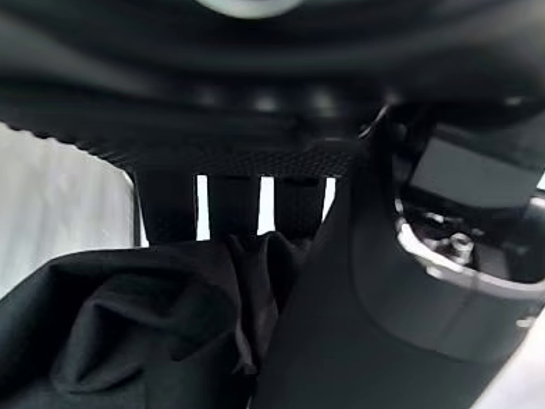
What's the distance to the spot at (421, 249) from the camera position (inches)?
2 in
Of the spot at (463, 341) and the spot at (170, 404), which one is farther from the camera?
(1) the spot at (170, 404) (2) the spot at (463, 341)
1
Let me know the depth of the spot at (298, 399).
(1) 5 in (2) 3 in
2
